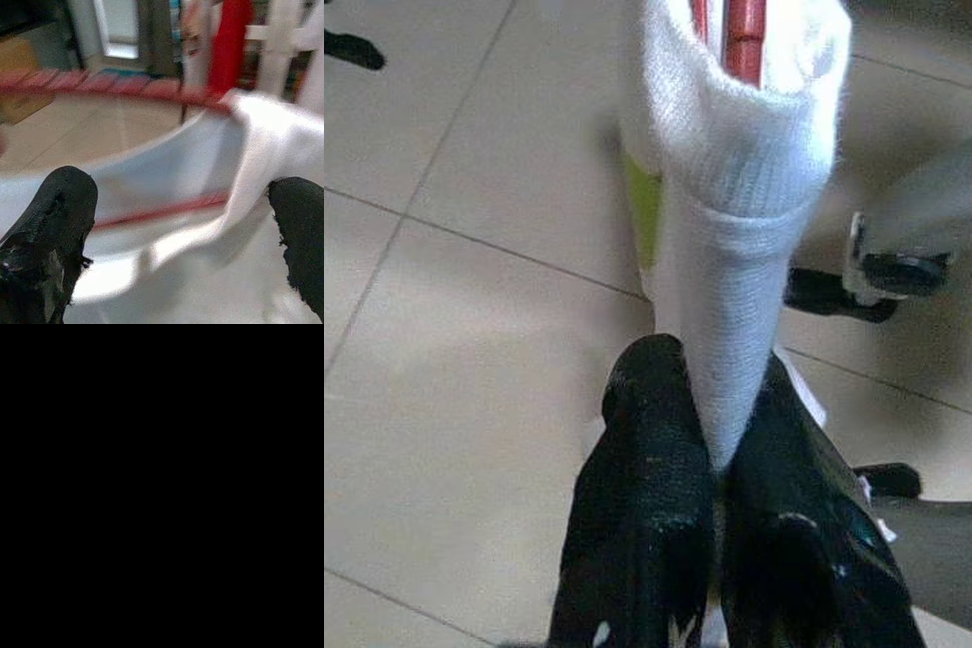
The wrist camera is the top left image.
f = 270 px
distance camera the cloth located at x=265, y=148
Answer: 94 mm
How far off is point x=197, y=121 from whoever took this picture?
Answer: 109 mm
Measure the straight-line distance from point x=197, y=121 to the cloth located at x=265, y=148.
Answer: 29 mm
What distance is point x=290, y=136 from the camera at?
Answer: 92 mm
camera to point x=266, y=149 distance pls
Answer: 94 mm
